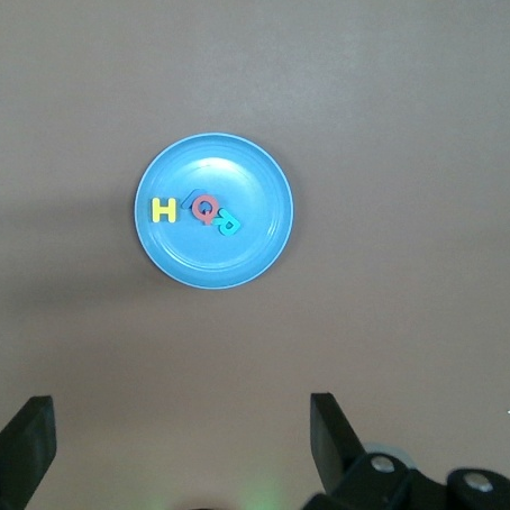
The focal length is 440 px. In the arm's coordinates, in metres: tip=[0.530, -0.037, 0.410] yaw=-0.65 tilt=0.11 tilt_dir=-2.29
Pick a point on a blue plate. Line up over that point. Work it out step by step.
Blue plate: at (213, 200)
Where the gripper would land: (203, 218)
Gap right in the image ≈ 0.014 m
Gap up in the image ≈ 0.023 m
Image right, in the arm's axes = (cos(yaw), sin(yaw)) = (cos(-0.65), sin(-0.65)) = (0.796, -0.605)
Image up, in the arm's axes = (-sin(yaw), cos(yaw)) = (0.605, 0.796)
Move = gap right × image right + gap up × image up = 0.014 × (0.796, -0.605) + 0.023 × (0.605, 0.796) = (0.025, 0.010) m
Goal = tip + move = (0.530, -0.037) + (0.025, 0.010) = (0.555, -0.027) m
Length of the move = √(0.025² + 0.010²) = 0.027 m
Lined up before the move (within 0.02 m)? 0.027 ≥ 0.02, so no
